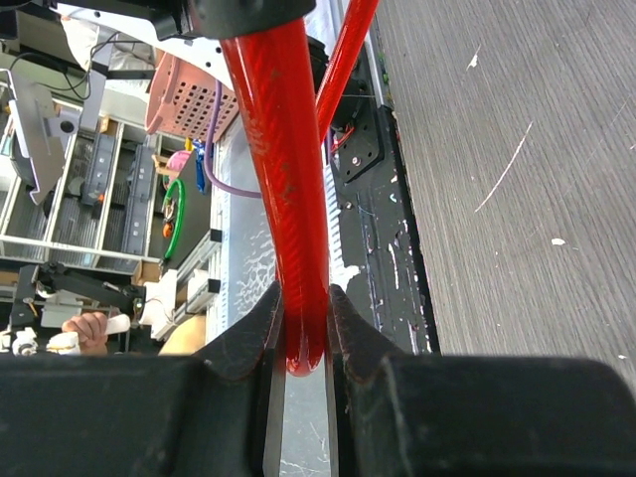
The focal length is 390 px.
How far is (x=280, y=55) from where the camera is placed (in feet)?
0.24

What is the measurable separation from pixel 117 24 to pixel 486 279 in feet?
1.35

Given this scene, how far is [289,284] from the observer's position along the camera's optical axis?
106 mm

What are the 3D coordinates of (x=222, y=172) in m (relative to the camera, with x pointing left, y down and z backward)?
(0.219, -0.171, -0.945)

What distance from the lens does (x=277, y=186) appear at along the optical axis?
0.09 metres

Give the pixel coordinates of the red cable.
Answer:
(284,150)

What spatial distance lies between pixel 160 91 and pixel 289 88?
1.06 metres

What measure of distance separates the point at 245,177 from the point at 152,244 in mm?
3293

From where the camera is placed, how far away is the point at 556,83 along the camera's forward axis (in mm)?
286

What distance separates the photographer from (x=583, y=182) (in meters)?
0.26

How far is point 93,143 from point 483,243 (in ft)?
14.37

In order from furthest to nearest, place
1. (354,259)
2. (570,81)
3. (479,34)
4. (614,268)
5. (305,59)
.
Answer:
(354,259) > (479,34) > (570,81) > (614,268) > (305,59)

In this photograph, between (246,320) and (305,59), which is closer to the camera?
(305,59)

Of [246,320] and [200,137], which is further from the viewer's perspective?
[200,137]

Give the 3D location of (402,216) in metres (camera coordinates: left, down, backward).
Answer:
(-0.092, -0.027, -0.397)

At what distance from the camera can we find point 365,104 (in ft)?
1.54

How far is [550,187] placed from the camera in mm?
277

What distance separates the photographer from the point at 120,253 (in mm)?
3607
